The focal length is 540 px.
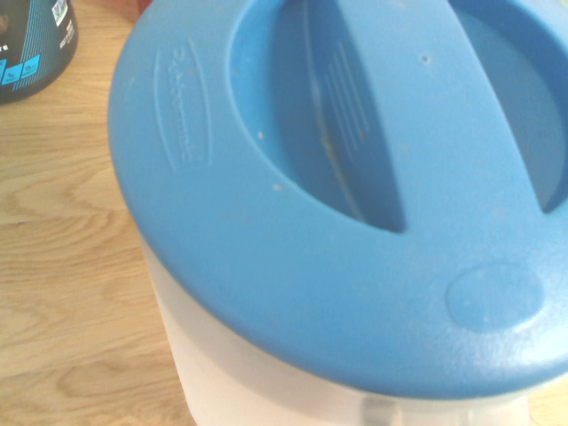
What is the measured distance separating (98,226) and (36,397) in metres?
0.101

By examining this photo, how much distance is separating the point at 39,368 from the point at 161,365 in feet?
0.204

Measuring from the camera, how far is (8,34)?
1.078ft

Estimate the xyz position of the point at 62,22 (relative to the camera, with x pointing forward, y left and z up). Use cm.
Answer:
(36.0, 14.7, 12.3)

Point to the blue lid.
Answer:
(337, 177)

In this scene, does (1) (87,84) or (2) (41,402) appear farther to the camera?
(1) (87,84)

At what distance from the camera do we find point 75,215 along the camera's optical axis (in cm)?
33.1

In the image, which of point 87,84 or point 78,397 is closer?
point 78,397

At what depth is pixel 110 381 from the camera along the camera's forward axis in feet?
0.932

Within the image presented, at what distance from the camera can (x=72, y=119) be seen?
367 mm

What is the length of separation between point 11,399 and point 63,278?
68mm

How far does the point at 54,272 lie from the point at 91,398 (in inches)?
3.01

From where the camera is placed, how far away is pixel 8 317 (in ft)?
0.967

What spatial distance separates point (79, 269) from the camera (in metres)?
0.314

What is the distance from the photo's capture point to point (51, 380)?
0.922 feet

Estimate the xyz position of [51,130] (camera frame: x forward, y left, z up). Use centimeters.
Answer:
(36.0, 15.5, 5.1)

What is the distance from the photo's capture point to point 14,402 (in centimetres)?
27.3
